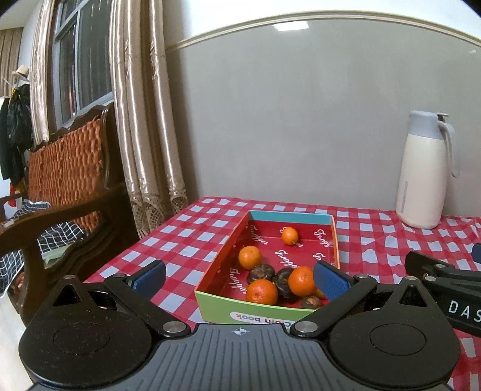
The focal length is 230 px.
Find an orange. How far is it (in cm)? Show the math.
Pixel: (263, 291)
Edges: (246, 289), (278, 293)
Span in pixels = sqrt((278 - 246)**2 + (293 - 289)**2) = 32 px
True span ~ 4.0 cm
Distance from the camera = focal length * true span / span in pixels = 230 * 4.0 / 32 = 28.8 cm
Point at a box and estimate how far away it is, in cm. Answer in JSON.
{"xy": [221, 289], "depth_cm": 31.9}
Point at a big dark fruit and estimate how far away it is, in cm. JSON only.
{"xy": [263, 272], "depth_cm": 31.1}
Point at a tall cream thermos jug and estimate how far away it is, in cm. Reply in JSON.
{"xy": [424, 170], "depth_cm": 35.1}
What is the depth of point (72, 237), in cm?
74.0
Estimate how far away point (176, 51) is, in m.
0.62
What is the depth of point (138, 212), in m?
0.71
